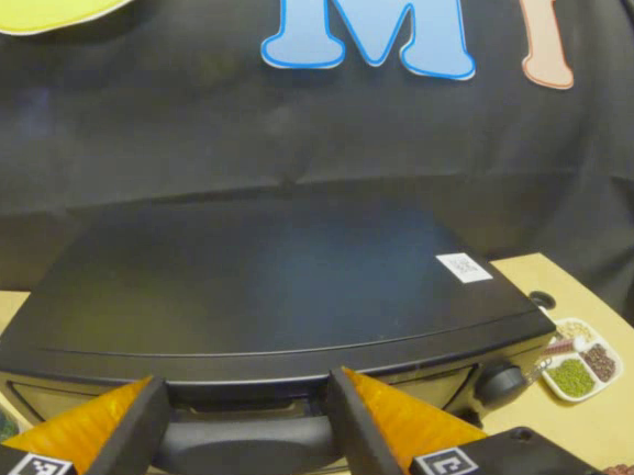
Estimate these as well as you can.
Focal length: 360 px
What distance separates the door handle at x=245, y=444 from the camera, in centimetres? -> 12
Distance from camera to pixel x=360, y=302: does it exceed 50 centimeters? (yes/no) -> No
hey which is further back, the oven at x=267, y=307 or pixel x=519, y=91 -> pixel x=519, y=91
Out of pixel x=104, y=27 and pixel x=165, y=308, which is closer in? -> pixel x=165, y=308
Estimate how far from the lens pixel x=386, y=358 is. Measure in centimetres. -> 16
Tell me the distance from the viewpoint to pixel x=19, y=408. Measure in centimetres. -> 13
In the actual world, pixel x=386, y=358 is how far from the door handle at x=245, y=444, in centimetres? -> 8
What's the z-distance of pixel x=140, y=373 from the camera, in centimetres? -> 13
